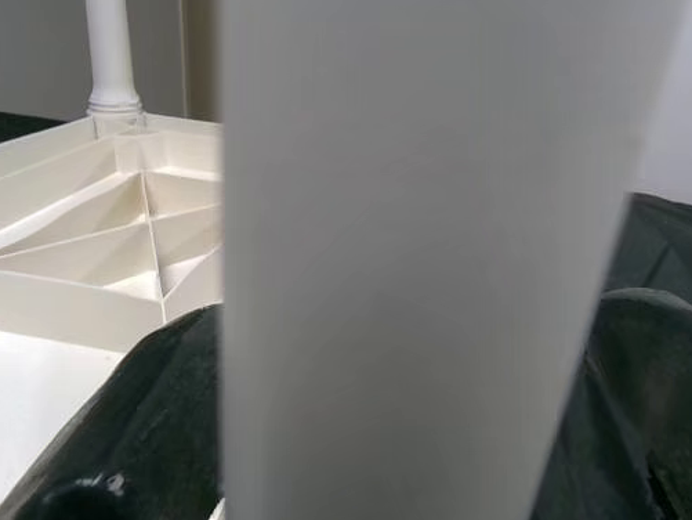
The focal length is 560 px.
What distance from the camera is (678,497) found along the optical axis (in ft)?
0.23

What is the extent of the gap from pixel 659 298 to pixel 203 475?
0.07 metres

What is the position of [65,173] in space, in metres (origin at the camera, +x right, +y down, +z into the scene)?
(-0.228, -0.070, 0.469)

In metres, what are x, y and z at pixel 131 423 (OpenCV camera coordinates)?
(-0.024, 0.018, 0.063)

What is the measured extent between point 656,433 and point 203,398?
0.06 m

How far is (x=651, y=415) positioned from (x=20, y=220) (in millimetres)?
419

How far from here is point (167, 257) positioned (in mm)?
349

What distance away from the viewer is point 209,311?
8.2 centimetres

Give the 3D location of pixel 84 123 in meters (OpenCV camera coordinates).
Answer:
(-0.233, -0.122, 0.515)

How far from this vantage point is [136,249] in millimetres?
337

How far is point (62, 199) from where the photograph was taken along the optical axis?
440mm

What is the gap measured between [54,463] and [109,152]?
507mm

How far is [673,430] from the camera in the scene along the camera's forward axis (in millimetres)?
70

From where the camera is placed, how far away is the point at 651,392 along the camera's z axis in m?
0.07

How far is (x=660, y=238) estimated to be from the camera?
0.44 meters

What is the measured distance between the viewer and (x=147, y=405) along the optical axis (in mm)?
66
